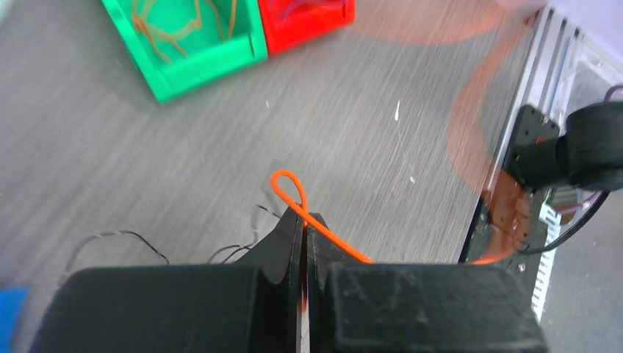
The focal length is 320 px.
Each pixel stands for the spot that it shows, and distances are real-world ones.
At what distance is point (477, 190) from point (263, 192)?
28.0 cm

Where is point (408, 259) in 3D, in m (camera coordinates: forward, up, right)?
(0.363, -0.094, 0.111)

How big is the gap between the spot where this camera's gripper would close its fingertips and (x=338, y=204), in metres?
0.206

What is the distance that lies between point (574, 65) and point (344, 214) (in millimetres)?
490

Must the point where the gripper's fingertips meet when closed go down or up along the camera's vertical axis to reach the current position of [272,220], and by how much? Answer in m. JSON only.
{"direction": "down", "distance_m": 0.026}

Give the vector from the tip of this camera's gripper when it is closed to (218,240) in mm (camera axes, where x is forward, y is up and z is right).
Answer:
(160, -43, -87)

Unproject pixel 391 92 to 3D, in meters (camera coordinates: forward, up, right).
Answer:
(0.405, 0.108, 0.102)

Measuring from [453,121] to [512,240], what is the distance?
0.562 ft

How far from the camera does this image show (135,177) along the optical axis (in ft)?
0.979

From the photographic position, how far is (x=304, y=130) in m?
0.359

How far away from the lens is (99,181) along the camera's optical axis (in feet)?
0.948

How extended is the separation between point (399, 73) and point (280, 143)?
19.1cm

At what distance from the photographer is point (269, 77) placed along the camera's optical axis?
35.9 centimetres

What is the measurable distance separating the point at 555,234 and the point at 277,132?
1.322 ft

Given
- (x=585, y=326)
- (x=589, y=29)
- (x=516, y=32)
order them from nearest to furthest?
(x=585, y=326), (x=516, y=32), (x=589, y=29)

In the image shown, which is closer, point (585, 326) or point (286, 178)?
point (286, 178)

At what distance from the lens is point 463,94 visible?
441 millimetres

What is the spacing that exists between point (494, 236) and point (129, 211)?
41.9 cm

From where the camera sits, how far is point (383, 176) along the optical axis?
376mm

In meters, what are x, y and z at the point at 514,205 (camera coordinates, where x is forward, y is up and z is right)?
(0.415, -0.037, 0.268)

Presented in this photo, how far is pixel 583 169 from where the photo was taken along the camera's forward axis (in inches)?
13.04

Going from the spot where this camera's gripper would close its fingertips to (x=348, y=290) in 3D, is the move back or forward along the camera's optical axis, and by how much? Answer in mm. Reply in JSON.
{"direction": "back", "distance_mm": 116}

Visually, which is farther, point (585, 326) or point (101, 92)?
point (585, 326)

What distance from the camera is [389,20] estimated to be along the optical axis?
429 mm

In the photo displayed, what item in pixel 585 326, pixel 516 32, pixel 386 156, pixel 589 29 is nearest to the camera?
pixel 386 156

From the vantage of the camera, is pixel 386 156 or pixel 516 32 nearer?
pixel 386 156

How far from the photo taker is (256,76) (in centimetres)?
35.5
